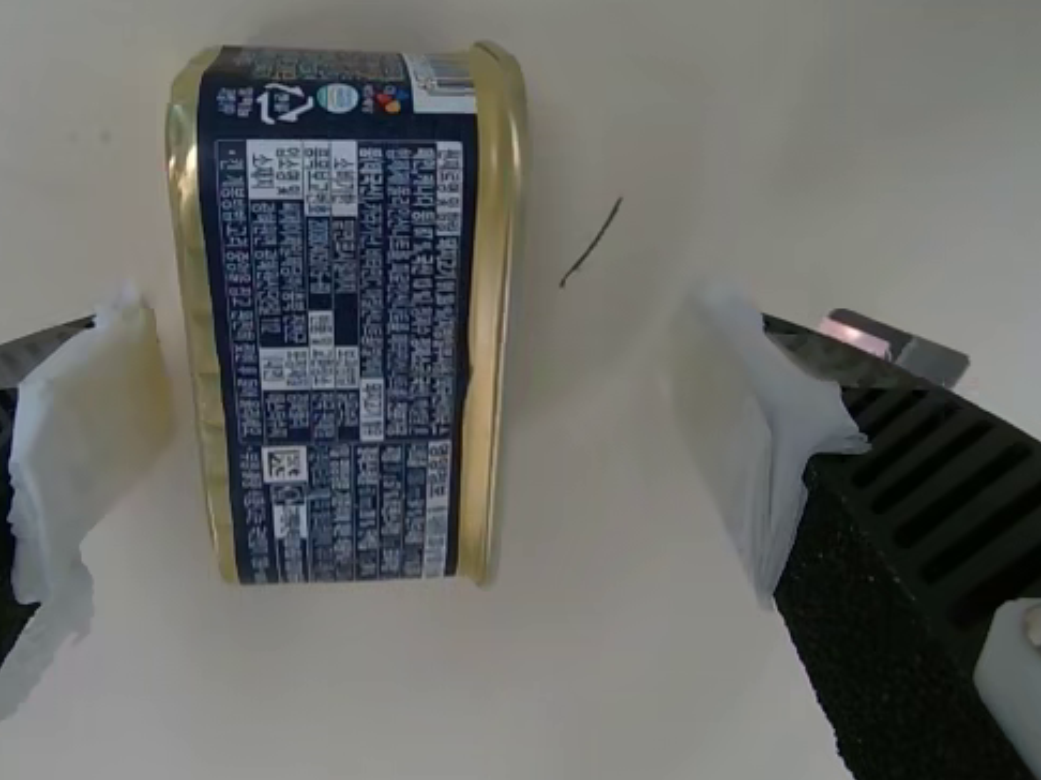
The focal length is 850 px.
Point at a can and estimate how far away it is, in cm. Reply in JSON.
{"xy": [348, 181], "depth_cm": 12.2}
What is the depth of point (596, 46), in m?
0.173
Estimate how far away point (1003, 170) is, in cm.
20.9
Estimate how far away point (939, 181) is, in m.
0.206
